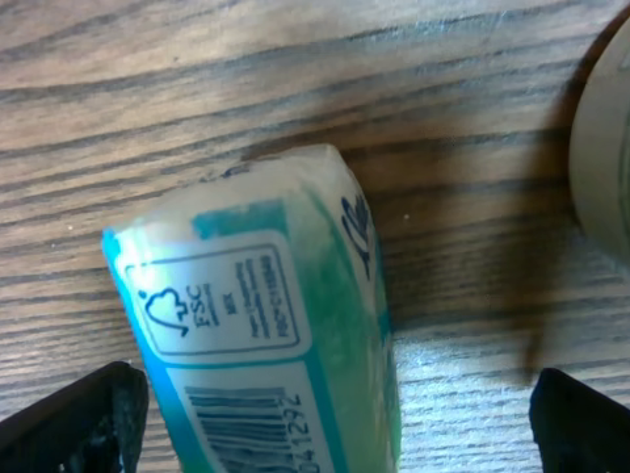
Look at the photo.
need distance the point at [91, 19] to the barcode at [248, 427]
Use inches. 3
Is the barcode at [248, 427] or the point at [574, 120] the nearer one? barcode at [248, 427]
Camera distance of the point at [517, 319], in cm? 10
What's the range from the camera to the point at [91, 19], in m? 0.09
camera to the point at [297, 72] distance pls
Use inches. 3
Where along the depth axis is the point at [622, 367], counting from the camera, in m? 0.10
